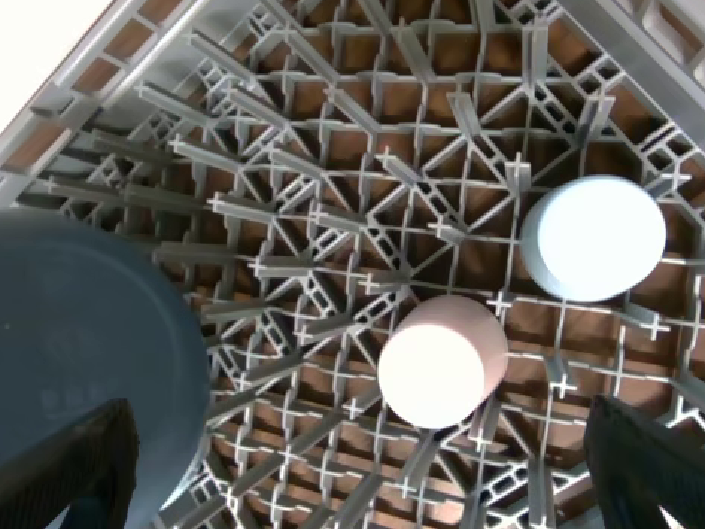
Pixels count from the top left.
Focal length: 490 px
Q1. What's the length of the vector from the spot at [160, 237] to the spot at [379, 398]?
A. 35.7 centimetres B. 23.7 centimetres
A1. B. 23.7 centimetres

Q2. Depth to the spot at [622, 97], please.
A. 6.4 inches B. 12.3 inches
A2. B. 12.3 inches

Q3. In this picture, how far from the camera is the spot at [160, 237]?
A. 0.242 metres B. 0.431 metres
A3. B. 0.431 metres

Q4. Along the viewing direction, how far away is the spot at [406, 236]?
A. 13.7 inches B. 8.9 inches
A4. A. 13.7 inches

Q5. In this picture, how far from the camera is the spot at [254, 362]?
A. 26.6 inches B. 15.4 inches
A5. B. 15.4 inches

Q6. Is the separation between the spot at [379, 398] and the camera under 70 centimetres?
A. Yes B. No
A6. A. Yes

